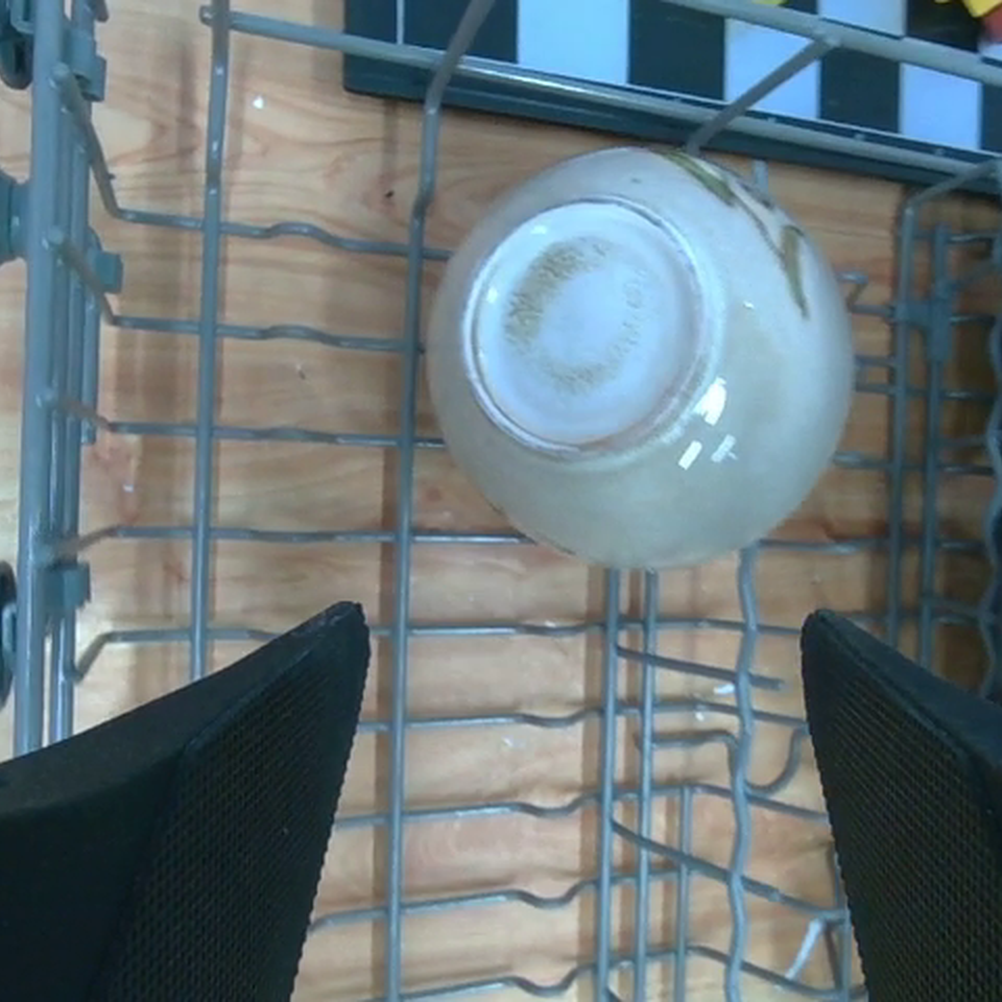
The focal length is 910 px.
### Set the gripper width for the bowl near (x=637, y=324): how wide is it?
10.7 cm

